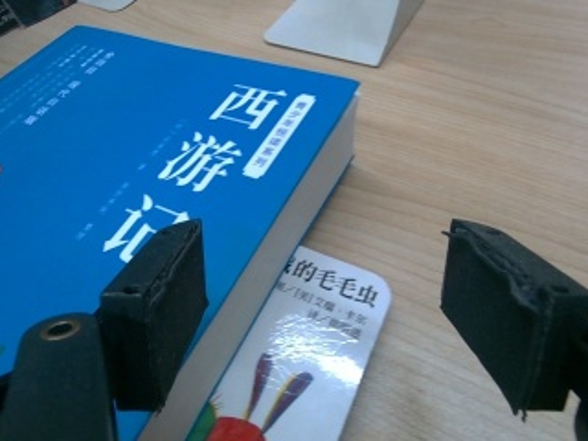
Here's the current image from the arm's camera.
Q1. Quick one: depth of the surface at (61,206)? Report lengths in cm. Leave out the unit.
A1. 13.9

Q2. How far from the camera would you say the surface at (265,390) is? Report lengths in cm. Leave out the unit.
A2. 12.9

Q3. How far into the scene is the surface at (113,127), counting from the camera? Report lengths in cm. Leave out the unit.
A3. 16.1

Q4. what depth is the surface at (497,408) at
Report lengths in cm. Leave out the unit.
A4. 13.0

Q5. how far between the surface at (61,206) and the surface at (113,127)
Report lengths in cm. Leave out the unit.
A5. 4.0

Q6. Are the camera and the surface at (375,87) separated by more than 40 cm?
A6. no

